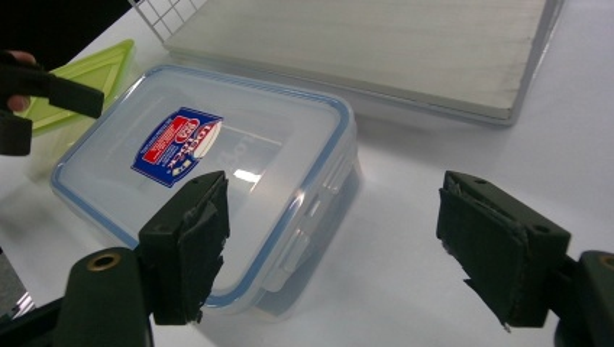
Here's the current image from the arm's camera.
- What's the distance from my viewpoint to the surface at (94, 149)? Reply in plain English.
- It's roughly 0.218 m from the lens.
- How far off is the surface at (425, 117) from whoever took this picture? Reply in plain English.
- Roughly 0.231 m from the viewpoint.
- Tell me the distance from the viewpoint to the surface at (277, 74). Reply in plain English.
- 0.311 m, roughly.
- What is the depth value of the surface at (91, 156)? Reply in plain English.
- I'd say 0.214 m.
- Give me the difference in range between the surface at (356, 256) and the surface at (474, 229), the first being farther. Reply in plain English.
- The gap is 0.111 m.
- Does the gap between the lens and the surface at (348, 171) exceed 0.3 m?
- Nope.
- How long would a straight line from the surface at (277, 74) to the surface at (348, 171) be? Reply in plain English.
- My estimate is 0.183 m.
- Please give distance of the surface at (94, 149) from the surface at (425, 117). Reply in plain English.
- It comes to 0.236 m.
